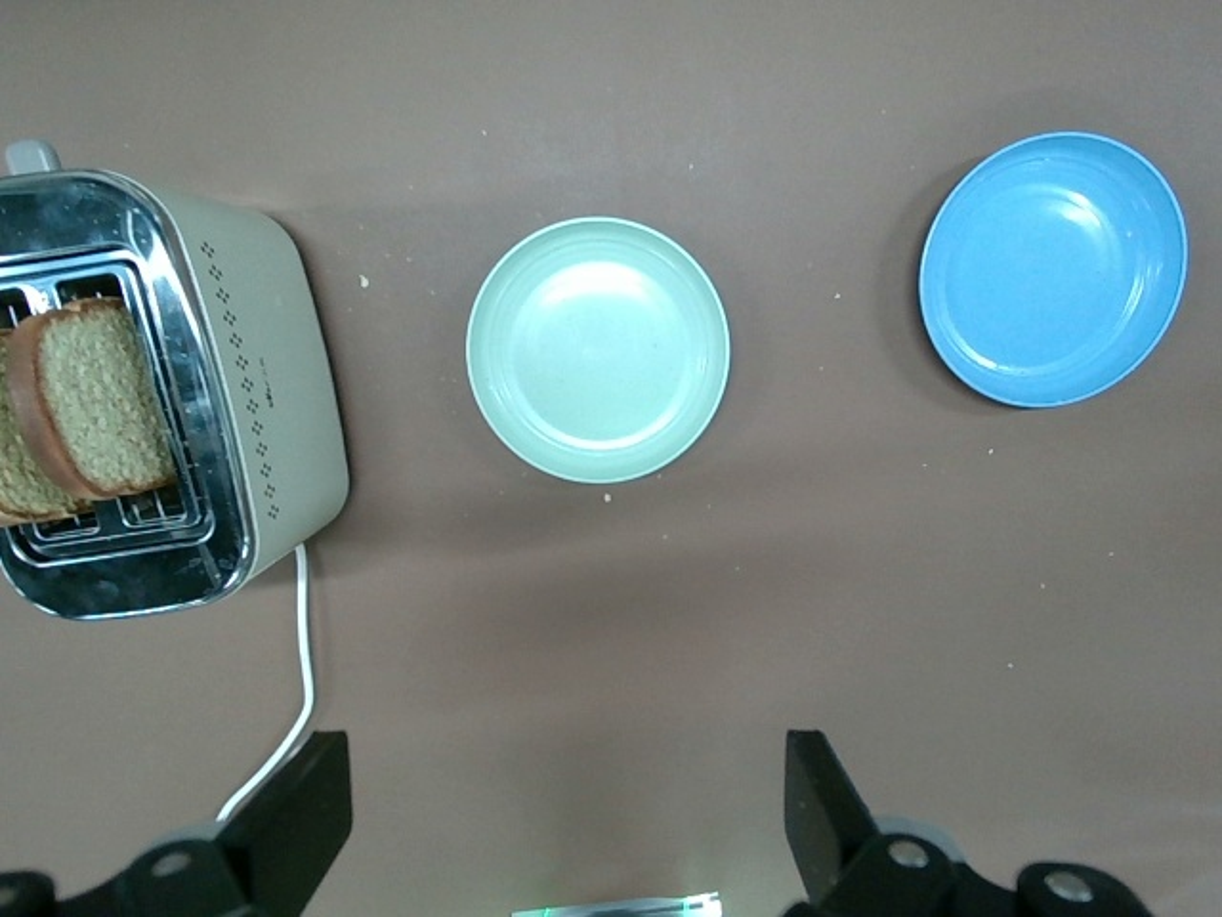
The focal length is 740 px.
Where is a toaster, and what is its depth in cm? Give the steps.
Pixel: (205, 272)
Endpoints: (174, 191), (174, 608)
Size in pixels = 608 - 191 = 417 px
Actual size: about 24.0 cm
Distance = focal length * actual size / size in pixels = 740 * 24.0 / 417 = 42.6 cm
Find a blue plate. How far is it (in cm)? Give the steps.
Pixel: (1054, 266)
Endpoints: (1053, 134), (1053, 405)
Size in pixels = 405 - 134 = 271 px
Actual size: about 19.8 cm
Distance = focal length * actual size / size in pixels = 740 * 19.8 / 271 = 54.1 cm
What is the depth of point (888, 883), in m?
0.097
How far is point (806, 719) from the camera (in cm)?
64.7
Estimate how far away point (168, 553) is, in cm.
43.0
